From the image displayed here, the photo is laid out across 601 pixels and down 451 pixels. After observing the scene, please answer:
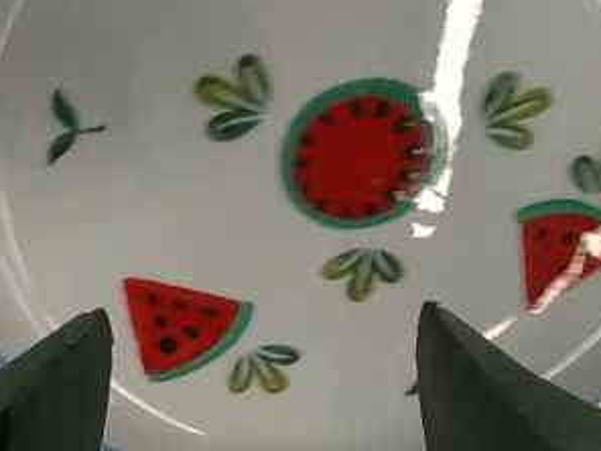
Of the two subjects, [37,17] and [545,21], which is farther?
[545,21]

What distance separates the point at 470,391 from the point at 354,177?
10.7 centimetres

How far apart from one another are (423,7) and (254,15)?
1.57 inches

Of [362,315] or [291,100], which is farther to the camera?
[362,315]

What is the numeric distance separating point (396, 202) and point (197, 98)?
6.2cm

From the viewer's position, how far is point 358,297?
232 millimetres

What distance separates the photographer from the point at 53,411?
0.108 m

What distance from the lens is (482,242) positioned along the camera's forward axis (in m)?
0.229

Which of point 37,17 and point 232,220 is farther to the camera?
point 232,220

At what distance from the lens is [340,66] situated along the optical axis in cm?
19.3

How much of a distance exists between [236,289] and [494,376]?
0.124m

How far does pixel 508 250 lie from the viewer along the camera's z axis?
0.232 meters

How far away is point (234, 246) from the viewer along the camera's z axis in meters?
0.215

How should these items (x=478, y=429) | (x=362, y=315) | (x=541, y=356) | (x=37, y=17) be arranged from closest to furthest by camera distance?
(x=478, y=429) → (x=37, y=17) → (x=362, y=315) → (x=541, y=356)

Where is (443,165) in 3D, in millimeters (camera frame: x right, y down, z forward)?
(38, -16, 213)

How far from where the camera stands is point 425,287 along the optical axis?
0.768ft

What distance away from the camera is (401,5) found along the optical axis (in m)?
0.187

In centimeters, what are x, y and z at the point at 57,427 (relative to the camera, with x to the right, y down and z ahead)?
(-3.4, 2.8, 11.0)

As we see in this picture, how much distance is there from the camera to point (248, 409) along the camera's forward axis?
0.248 meters

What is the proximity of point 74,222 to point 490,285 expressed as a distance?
0.396 feet

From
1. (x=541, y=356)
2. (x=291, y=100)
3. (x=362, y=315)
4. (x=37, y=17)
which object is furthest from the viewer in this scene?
(x=541, y=356)

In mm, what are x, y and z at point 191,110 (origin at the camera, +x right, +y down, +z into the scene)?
(-26, -28, 192)

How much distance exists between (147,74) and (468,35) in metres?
0.078
